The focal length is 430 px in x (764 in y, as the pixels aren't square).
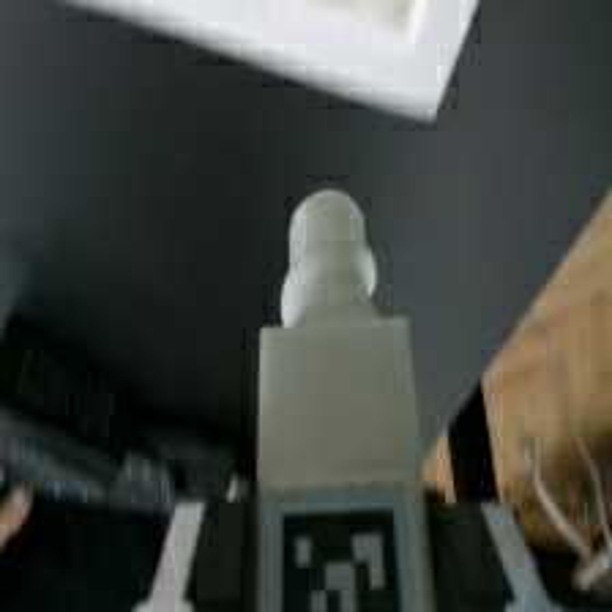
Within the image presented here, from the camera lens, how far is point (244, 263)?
1.046 ft

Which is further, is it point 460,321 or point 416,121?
point 460,321

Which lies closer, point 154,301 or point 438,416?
point 154,301

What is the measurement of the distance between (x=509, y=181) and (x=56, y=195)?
29.8 cm

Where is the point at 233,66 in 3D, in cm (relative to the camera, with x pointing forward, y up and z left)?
(24.0, 7.3, 4.3)

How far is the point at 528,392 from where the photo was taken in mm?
1776

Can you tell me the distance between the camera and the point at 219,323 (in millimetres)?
354

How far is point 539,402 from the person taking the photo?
1.809m

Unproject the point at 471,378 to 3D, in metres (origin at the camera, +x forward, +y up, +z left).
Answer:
(0.392, -0.039, -0.146)

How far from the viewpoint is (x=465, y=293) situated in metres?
0.334

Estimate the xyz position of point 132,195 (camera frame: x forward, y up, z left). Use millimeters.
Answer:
(288, 40, 118)

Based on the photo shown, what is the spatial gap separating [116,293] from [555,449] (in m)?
2.118

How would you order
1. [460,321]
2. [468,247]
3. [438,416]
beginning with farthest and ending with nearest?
[438,416] > [460,321] > [468,247]

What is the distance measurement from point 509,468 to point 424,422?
186.7 centimetres

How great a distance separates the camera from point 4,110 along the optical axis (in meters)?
0.254

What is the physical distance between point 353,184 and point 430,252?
70 mm

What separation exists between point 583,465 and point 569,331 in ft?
2.210

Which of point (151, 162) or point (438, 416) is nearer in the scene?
point (151, 162)

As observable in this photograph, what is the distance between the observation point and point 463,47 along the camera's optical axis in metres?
0.236

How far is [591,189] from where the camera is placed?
28.3cm

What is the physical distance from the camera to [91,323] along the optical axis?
35.4 cm

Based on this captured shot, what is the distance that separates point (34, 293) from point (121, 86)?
15.4 cm

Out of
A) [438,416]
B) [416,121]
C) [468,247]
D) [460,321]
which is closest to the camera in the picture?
[416,121]
